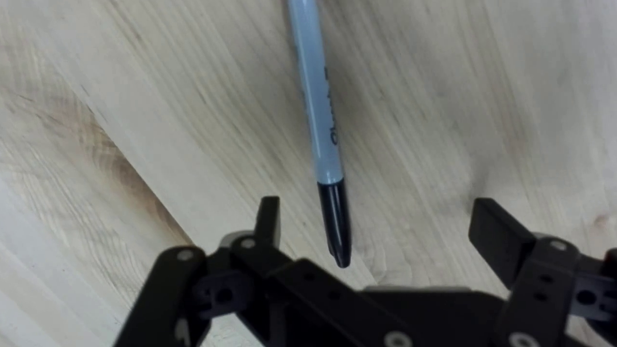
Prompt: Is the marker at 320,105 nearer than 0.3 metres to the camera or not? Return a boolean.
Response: true

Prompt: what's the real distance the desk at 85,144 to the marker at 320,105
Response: 0.134 metres

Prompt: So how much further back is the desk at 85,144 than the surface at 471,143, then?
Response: 0.038 metres

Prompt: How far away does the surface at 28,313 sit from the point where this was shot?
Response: 0.271 metres

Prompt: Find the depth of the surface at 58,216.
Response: 0.222 metres

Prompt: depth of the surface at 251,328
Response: 0.111 metres

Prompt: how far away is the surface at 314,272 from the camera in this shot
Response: 0.093 metres

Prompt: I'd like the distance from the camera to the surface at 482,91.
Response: 0.147 metres

